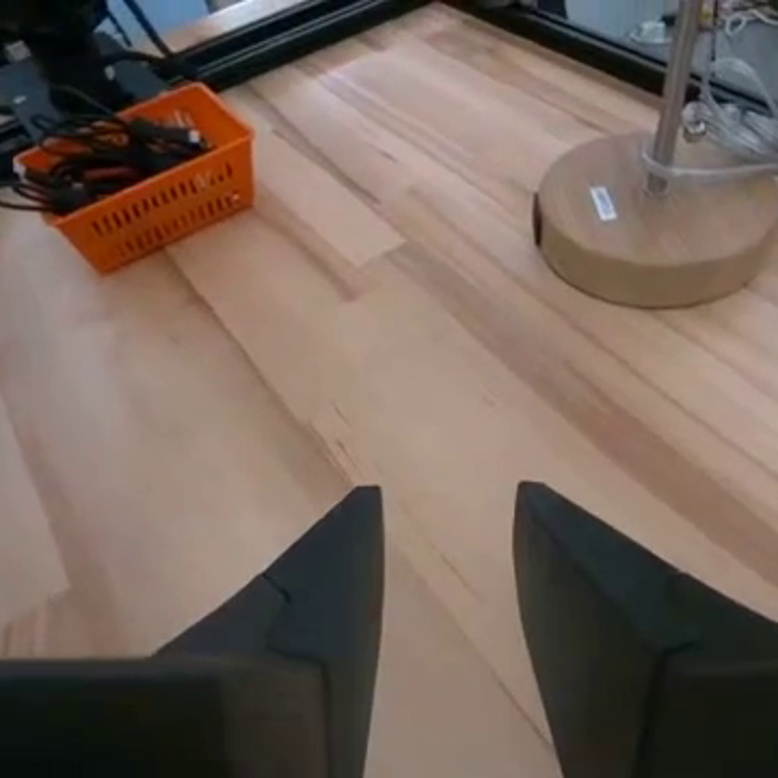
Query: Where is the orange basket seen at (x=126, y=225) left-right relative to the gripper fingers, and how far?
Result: 0.189 m to the left
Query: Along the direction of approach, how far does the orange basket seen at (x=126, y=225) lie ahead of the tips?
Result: 0.388 m
